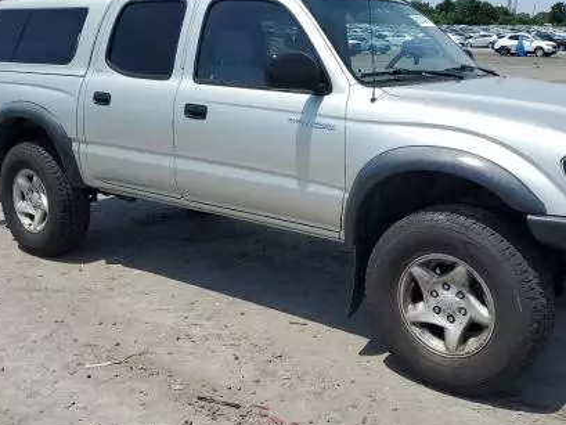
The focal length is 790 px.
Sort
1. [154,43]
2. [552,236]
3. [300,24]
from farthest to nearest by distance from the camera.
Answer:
[154,43], [300,24], [552,236]

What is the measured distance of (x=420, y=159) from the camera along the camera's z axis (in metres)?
3.72

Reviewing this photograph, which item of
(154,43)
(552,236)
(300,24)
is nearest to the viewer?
(552,236)

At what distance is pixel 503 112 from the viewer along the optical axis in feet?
11.9

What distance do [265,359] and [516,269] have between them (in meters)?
1.49

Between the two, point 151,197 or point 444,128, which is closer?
point 444,128

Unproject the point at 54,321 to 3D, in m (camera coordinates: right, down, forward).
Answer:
(-1.38, 0.66, 4.87)

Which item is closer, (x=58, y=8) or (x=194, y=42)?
(x=194, y=42)

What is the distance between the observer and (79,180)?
5701mm

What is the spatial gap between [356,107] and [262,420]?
5.28 feet

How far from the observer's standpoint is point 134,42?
527 cm

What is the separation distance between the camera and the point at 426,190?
403cm

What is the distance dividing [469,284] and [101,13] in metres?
3.30

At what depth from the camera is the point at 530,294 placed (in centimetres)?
348

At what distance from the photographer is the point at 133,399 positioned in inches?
152

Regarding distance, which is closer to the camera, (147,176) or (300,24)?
(300,24)

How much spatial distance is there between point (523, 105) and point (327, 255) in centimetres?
262

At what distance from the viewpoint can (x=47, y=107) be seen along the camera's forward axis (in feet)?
18.8

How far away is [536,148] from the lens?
3424mm

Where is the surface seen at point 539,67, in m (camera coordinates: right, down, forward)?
(12.29, -6.97, 37.12)

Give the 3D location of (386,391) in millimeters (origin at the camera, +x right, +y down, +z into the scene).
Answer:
(514, 882, 3905)

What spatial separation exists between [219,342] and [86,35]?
247cm

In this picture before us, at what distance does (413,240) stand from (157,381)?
4.86ft
